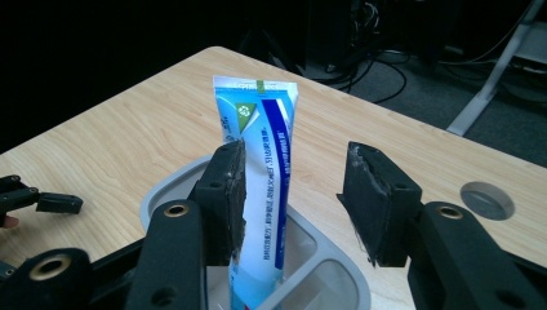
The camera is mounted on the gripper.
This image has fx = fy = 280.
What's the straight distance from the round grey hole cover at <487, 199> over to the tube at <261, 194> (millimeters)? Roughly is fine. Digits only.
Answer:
288
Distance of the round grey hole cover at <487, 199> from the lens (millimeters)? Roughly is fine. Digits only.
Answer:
308
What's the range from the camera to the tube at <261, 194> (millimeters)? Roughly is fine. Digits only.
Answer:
158
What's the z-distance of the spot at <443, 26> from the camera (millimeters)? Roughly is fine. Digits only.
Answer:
1201
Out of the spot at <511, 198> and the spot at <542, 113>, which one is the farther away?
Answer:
spot at <542, 113>
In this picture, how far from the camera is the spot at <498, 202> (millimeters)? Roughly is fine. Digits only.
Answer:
301
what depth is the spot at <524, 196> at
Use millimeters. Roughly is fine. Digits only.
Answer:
294
